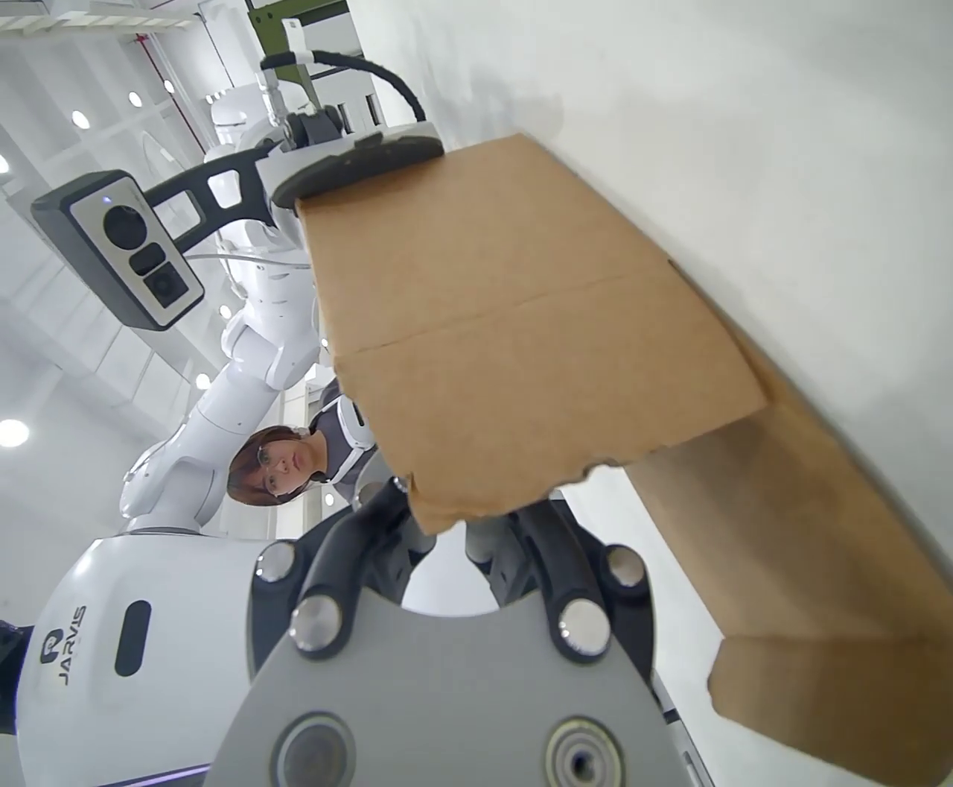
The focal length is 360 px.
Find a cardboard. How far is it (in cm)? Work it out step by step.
Pixel: (514, 340)
Endpoints: (341, 382), (663, 253)
Apparent span = √((663 − 341)² + (382 − 253)²) = 347 px
Actual span ≈ 7.7 cm
Distance from the camera = focal length × actual span ÷ apparent span = 360 × 7.7 ÷ 347 = 8.0 cm
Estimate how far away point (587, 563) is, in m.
0.064
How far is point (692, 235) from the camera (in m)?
0.067
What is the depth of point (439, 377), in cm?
7.1
